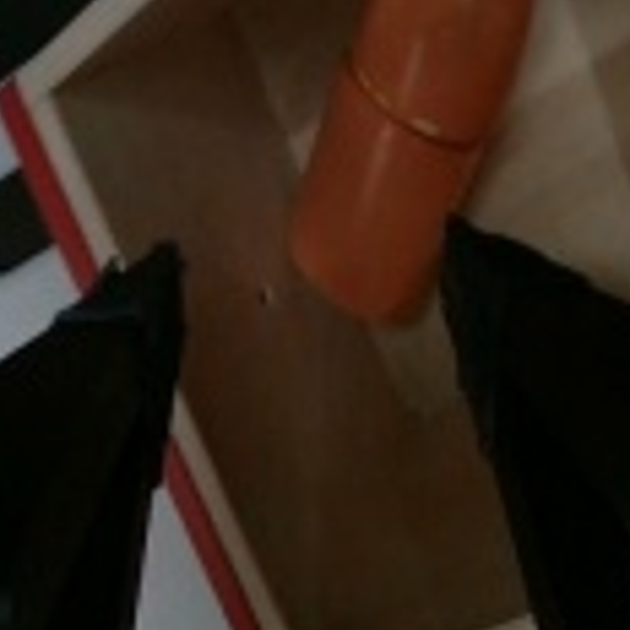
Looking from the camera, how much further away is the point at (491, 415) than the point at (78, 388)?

~3.4 centimetres

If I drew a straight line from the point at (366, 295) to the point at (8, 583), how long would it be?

~13.7 centimetres

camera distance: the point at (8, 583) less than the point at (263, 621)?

yes

